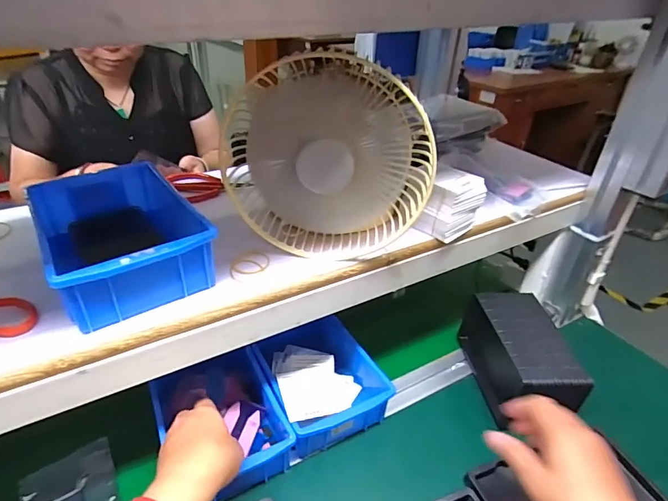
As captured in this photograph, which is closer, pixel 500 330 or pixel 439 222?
pixel 439 222

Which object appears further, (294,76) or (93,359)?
(294,76)

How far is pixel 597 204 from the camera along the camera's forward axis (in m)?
0.598

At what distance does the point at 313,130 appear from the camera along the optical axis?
15.91 inches

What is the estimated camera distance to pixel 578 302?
27.41 inches

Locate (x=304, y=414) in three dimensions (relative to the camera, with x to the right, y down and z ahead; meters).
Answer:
(-0.034, 0.187, 0.469)

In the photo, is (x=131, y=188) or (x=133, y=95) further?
(x=133, y=95)

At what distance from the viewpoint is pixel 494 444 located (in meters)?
0.401

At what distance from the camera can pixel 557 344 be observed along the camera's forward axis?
543mm

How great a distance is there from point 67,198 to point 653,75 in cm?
67.9

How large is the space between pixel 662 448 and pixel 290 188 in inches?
23.25

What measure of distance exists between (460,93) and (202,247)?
1.104 metres

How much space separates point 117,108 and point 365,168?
0.692 m

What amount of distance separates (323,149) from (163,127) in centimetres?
67.8

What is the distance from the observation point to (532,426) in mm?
395

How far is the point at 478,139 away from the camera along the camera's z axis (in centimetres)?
68.5

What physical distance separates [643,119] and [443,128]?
0.781 feet

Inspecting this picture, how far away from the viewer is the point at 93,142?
0.851 m

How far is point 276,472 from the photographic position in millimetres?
461

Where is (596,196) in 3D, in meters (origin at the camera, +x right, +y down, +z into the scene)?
(0.361, -0.075, 0.597)

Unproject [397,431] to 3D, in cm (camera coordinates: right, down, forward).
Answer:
(8.1, 23.5, 54.3)

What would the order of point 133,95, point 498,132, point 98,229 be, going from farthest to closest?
point 498,132, point 133,95, point 98,229

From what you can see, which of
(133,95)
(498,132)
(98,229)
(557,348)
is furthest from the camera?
(498,132)
